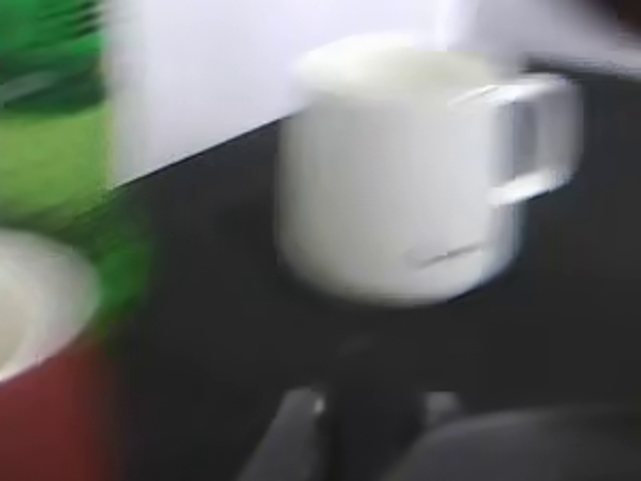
From the camera's point of view, is the point at x=326, y=292 more than 40 inches away?
No
Check if the point at x=263, y=22 is closer to camera than the point at x=126, y=256.
No
Quick sanity check: the point at x=488, y=98 more than 30 inches out from the camera?
No
How far does the point at x=412, y=211 lie from the point of view of this shot (inches)? Reply in plain English.
The point at x=412, y=211 lies at roughly 15.3 inches from the camera.
Say the depth of the point at x=301, y=213. Give it in inches. Reply in plain English.
From the lens, the point at x=301, y=213 is about 16.5 inches away.
